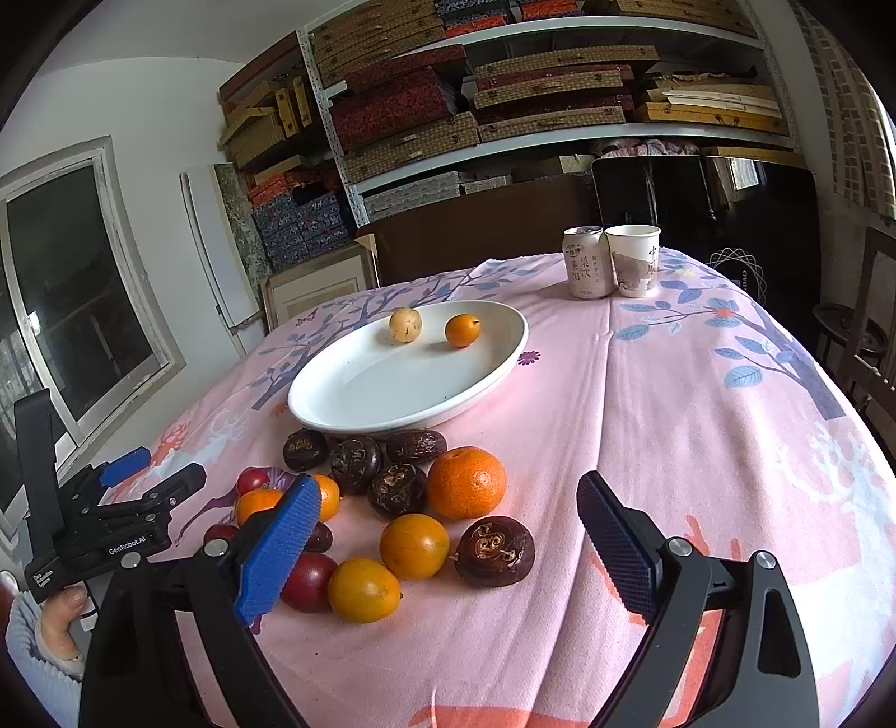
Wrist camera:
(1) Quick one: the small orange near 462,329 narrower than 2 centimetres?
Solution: No.
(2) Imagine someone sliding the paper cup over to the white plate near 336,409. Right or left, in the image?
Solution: left
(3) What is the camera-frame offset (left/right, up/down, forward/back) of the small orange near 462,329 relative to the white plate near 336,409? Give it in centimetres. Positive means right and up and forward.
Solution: 13, 8, 3
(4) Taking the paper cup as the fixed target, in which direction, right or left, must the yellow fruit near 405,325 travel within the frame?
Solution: right
